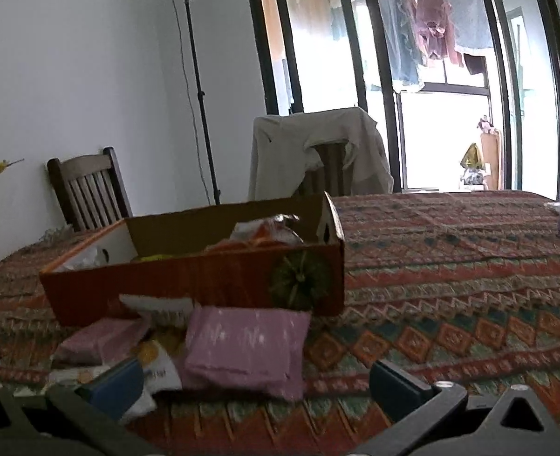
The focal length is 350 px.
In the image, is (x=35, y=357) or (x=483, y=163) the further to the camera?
(x=483, y=163)

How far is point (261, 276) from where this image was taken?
0.298 meters

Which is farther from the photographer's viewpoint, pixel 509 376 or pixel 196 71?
pixel 196 71

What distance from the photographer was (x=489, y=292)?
1.015 feet

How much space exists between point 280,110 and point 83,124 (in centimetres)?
126.8

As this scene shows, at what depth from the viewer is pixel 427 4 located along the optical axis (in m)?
2.235

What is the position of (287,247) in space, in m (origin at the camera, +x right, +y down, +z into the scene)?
(0.006, 0.016, 0.290)

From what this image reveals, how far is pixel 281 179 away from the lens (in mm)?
1324

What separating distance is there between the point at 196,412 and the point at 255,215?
34.0 centimetres

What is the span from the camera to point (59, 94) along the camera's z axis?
0.977 meters

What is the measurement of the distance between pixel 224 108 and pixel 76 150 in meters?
1.088

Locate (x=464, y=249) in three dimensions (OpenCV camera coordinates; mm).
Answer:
(253, 21, 427)

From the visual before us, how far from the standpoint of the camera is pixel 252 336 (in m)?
0.239

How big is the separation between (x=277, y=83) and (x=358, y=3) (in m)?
0.807

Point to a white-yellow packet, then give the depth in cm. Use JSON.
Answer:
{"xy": [159, 368], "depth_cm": 21.3}

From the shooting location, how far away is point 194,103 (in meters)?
1.834

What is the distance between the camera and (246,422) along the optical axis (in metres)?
0.193

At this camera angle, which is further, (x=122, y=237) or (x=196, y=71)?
(x=196, y=71)
